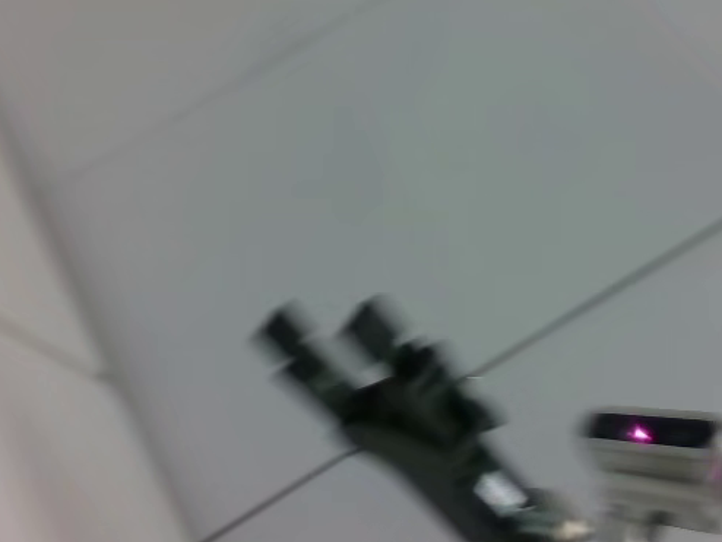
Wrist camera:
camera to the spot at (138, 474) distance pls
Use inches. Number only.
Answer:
29.1
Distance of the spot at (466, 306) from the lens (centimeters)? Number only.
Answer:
80.0
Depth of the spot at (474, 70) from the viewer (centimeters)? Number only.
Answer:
86.1
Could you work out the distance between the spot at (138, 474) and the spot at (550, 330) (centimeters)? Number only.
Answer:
37.3
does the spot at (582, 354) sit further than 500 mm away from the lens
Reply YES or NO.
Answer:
YES
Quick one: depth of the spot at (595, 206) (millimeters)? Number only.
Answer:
817
